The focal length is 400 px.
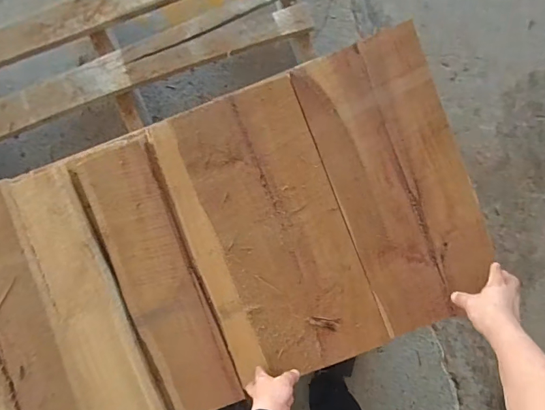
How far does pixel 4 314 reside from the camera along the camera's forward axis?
77.8cm

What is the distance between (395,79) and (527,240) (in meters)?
0.736

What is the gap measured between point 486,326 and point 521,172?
2.592 ft

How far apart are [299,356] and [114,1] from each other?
3.179ft

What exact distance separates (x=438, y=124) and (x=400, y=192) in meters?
0.135

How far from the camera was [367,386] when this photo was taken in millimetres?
1120

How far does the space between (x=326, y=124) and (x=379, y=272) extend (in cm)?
27.3

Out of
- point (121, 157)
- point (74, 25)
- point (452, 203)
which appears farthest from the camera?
point (74, 25)

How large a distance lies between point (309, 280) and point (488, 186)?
0.737 meters

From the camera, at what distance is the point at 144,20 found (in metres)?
1.194

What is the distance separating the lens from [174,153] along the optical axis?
726 millimetres

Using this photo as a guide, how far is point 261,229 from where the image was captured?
2.307 ft

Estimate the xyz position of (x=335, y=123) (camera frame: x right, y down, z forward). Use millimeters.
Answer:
(111, -139, 701)

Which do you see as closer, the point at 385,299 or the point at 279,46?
the point at 385,299

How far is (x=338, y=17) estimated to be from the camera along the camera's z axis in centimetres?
118.1

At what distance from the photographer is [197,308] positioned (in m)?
0.727

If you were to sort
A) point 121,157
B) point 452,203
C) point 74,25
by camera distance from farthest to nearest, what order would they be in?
point 74,25 → point 121,157 → point 452,203

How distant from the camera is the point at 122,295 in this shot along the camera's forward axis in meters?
0.740

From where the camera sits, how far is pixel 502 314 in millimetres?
522

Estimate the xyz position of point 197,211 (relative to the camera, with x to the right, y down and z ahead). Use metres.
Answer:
(-0.129, 0.014, 0.721)

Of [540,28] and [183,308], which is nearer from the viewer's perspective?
[183,308]

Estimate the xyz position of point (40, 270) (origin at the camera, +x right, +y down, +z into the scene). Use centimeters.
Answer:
(-41.7, 12.1, 75.9)

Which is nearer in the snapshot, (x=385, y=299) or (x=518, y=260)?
(x=385, y=299)
